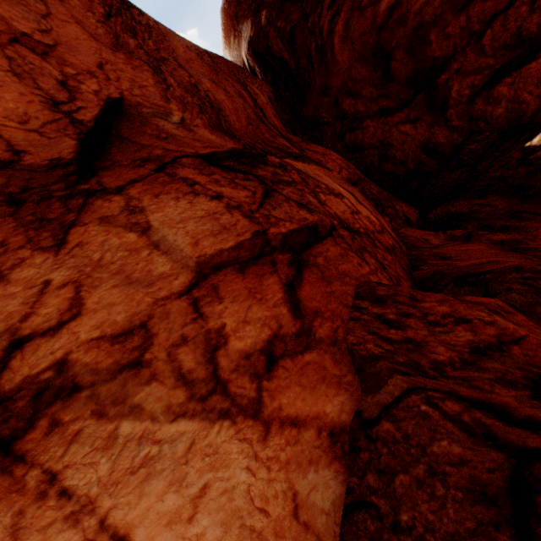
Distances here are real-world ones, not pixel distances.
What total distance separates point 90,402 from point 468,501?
224 centimetres

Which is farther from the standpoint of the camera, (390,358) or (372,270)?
(372,270)

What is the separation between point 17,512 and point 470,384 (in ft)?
9.20

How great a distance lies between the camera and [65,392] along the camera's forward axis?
186cm

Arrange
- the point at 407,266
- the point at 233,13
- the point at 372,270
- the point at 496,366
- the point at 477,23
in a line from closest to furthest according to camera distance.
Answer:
the point at 496,366 < the point at 372,270 < the point at 407,266 < the point at 477,23 < the point at 233,13

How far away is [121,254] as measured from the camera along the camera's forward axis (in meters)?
2.61

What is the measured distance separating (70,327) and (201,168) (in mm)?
2602

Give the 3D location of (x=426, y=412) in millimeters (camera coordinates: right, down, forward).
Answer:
(961, 877, 1666)

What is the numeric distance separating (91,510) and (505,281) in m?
3.97

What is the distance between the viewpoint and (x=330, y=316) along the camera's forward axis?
2.59 m

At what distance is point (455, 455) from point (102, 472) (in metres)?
2.01

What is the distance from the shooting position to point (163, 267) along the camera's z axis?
254cm

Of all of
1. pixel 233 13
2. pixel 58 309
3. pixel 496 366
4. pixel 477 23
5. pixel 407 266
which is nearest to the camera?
pixel 496 366

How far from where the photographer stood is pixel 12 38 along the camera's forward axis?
4.03 m

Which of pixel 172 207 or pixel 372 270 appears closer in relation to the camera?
pixel 172 207

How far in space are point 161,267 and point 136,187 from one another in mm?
1377

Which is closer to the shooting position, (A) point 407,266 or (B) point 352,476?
(B) point 352,476

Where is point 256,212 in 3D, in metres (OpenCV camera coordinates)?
(-0.17, -0.71, 3.30)

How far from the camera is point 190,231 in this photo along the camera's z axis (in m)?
2.90

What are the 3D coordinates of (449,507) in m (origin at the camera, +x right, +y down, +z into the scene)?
(0.89, 1.19, 1.35)

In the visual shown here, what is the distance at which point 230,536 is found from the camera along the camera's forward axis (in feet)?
5.07

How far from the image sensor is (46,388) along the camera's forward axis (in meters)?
1.87

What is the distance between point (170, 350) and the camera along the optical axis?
2.09m
